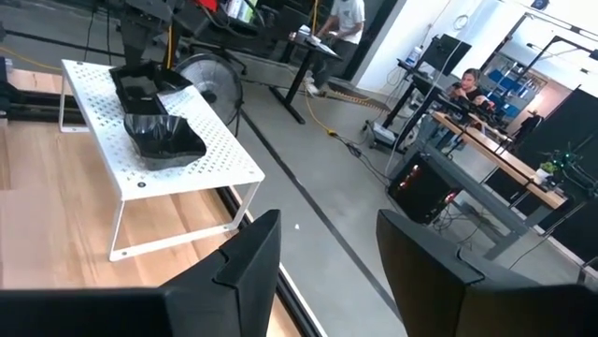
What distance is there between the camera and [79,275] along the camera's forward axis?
0.386 m

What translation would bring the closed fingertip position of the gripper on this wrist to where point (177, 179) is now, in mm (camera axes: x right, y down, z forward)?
(-182, -3, 296)

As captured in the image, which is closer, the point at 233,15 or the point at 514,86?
the point at 233,15

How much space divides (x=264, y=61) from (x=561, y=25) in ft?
12.587

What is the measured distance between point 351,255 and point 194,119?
169.9cm

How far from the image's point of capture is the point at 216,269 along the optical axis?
0.064m

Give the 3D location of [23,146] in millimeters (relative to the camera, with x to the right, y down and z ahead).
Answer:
(-466, -35, 496)

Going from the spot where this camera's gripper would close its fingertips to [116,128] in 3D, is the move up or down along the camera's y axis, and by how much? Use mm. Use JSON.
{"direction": "up", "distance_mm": 74}

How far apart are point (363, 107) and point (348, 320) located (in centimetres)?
383.8

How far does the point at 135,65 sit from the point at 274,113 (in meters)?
2.770

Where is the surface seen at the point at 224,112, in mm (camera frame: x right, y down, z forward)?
(-573, -394, 2166)

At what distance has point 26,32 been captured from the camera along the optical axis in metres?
2.289

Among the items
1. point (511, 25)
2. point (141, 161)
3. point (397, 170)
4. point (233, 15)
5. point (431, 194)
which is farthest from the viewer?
point (511, 25)

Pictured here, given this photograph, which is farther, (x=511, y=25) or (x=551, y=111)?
(x=511, y=25)

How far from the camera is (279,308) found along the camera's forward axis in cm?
48.2

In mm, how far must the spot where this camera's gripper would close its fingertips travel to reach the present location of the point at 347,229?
2170

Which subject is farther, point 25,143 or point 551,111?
point 551,111

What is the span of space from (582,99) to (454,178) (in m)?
2.129

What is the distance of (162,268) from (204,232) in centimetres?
9.7

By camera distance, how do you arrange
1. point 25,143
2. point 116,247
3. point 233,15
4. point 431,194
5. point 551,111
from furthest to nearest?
1. point 551,111
2. point 431,194
3. point 233,15
4. point 25,143
5. point 116,247

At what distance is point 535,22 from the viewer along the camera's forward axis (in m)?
3.934

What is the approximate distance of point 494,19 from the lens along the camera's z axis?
4249 mm

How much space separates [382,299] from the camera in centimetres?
182.6

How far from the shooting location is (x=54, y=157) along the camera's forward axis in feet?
1.660

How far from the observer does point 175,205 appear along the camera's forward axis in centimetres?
54.8

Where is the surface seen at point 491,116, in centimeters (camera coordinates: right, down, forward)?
(172.4, -47.3, 276.8)

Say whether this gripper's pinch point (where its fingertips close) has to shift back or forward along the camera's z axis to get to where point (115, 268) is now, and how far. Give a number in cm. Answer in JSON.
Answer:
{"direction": "forward", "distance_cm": 30.4}
